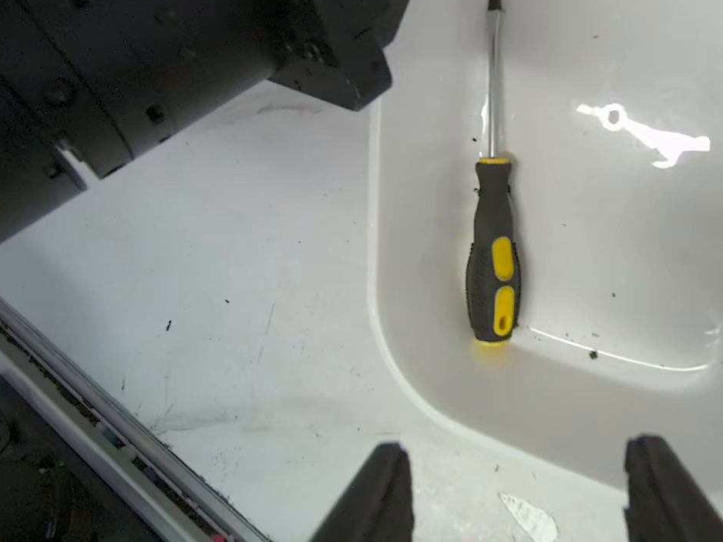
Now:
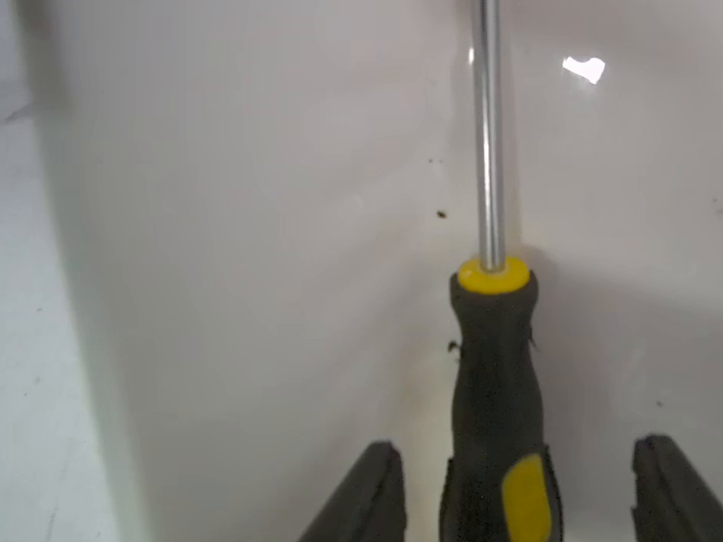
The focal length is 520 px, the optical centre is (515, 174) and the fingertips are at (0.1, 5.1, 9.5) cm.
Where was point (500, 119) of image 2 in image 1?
[498, 96]
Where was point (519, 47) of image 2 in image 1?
[507, 67]
